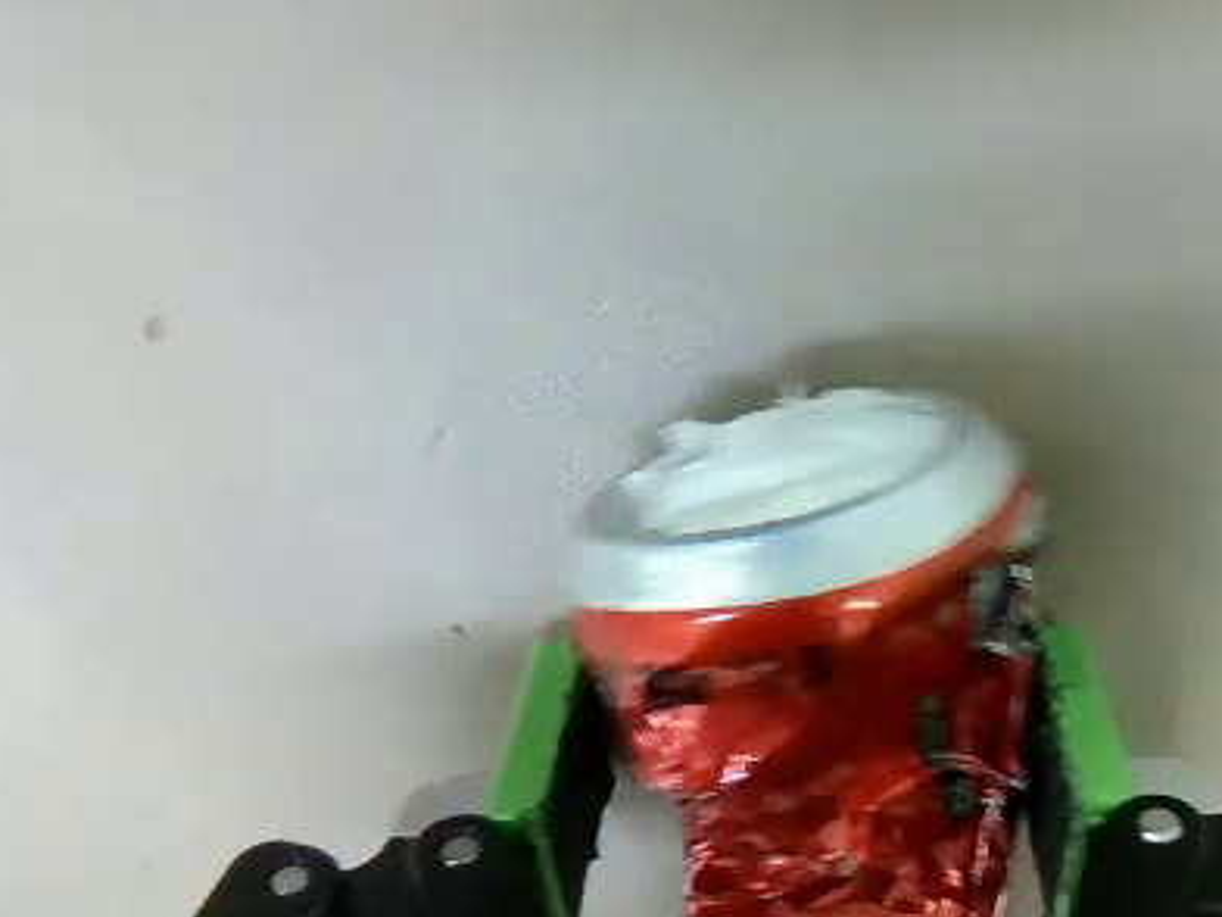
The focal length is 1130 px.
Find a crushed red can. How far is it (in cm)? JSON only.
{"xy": [790, 562], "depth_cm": 11.5}
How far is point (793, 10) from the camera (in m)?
0.14
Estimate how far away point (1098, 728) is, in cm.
11.5
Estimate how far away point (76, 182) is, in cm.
14.5
